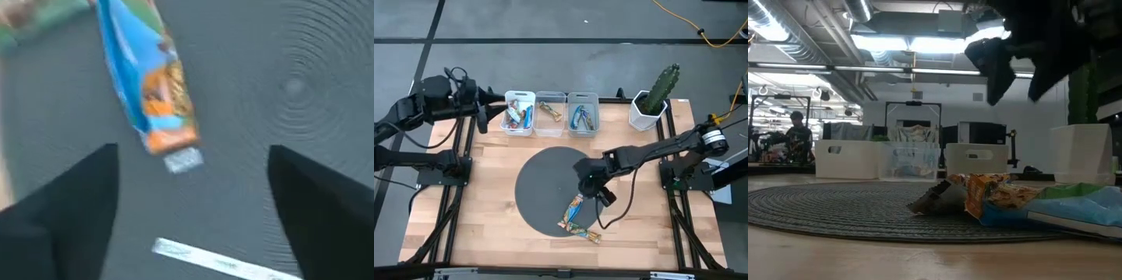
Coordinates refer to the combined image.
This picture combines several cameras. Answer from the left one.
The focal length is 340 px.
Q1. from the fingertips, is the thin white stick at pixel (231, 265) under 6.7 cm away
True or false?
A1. false

